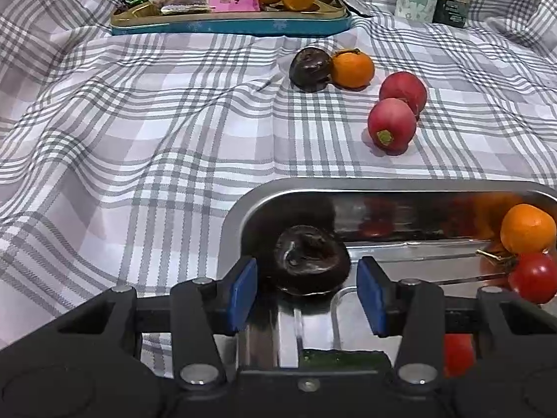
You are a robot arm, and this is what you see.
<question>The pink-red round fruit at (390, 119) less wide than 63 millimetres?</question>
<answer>Yes.</answer>
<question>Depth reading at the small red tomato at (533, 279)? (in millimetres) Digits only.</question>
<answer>189</answer>
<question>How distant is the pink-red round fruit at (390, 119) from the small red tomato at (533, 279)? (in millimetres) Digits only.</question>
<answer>145</answer>
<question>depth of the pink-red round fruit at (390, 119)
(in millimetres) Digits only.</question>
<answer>255</answer>
